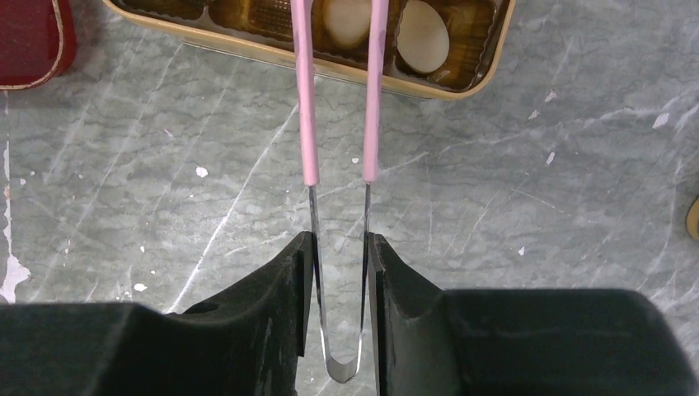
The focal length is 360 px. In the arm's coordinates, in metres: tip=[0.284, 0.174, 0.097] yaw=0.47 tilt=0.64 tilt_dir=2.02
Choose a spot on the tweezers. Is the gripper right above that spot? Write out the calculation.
Tweezers: pixel (307, 101)
Going straight down, the gripper lands at: (346, 194)
Gap right in the image ≈ -0.013 m
Gap up in the image ≈ 0.057 m
Image right, in the arm's axes = (cos(yaw), sin(yaw)) = (cos(0.47), sin(0.47)) = (0.892, 0.453)
Image up, in the arm's axes = (-sin(yaw), cos(yaw)) = (-0.453, 0.892)
Move = gap right × image right + gap up × image up = -0.013 × (0.892, 0.453) + 0.057 × (-0.453, 0.892) = (-0.037, 0.045) m
New position = tip + move = (0.284, 0.174) + (-0.037, 0.045) = (0.247, 0.219) m
Length of the move = √((-0.037)² + 0.045²) = 0.058 m
Lined up (within 0.02 m)? 0.058 ≥ 0.02, so no
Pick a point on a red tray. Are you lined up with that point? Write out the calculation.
Red tray: pixel (37, 30)
Going straight down, the gripper lands at: (346, 194)
Gap right in the image ≈ -0.173 m
Gap up in the image ≈ 0.098 m
Image right, in the arm's axes = (cos(yaw), sin(yaw)) = (cos(0.47), sin(0.47)) = (0.892, 0.453)
Image up, in the arm's axes = (-sin(yaw), cos(yaw)) = (-0.453, 0.892)
Move = gap right × image right + gap up × image up = -0.173 × (0.892, 0.453) + 0.098 × (-0.453, 0.892) = (-0.199, 0.009) m
New position = tip + move = (0.284, 0.174) + (-0.199, 0.009) = (0.085, 0.183) m
Length of the move = √((-0.199)² + 0.009²) = 0.199 m
Lined up (within 0.02 m)? 0.199 ≥ 0.02, so no
